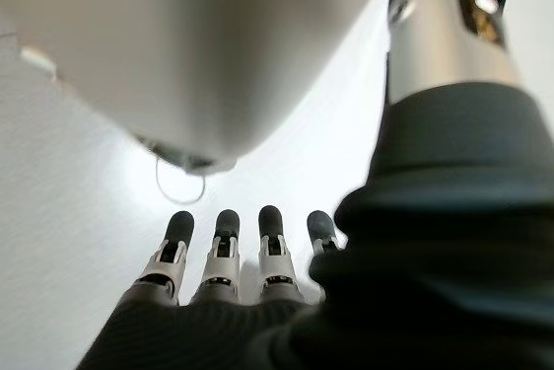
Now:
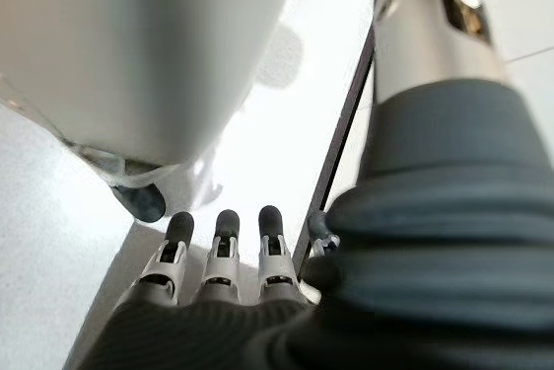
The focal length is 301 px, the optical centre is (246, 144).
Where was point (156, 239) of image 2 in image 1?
hidden
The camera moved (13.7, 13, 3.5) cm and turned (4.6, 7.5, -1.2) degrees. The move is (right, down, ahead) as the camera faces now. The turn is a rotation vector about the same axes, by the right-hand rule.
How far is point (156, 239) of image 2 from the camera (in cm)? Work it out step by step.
Same point in image 1: hidden, so can't triangulate
Depth ~ 57.4 cm
